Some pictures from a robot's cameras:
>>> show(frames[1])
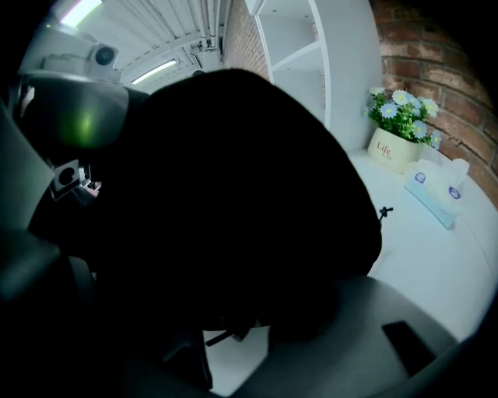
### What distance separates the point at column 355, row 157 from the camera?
0.225 meters.

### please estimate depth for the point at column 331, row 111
0.183 meters.

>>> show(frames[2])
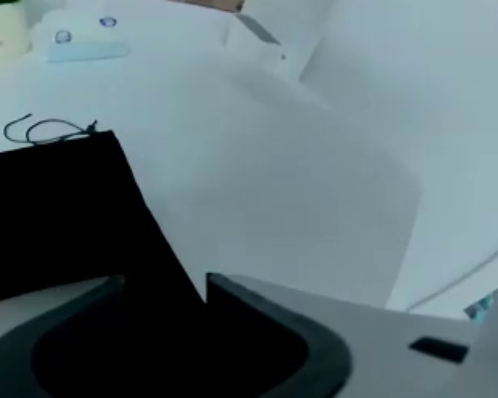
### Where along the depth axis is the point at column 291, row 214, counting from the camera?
0.261 meters.

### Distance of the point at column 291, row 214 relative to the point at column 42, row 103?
0.294 meters.

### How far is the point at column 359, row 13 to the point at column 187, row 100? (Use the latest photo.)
0.442 meters.

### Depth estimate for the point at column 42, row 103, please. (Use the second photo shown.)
0.180 meters.

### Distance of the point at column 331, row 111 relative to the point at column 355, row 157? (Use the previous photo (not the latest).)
0.129 meters.

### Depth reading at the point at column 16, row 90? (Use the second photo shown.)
0.168 meters.

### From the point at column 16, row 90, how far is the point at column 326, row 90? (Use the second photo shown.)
0.615 meters.

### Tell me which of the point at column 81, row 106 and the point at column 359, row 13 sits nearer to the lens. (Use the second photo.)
The point at column 81, row 106.

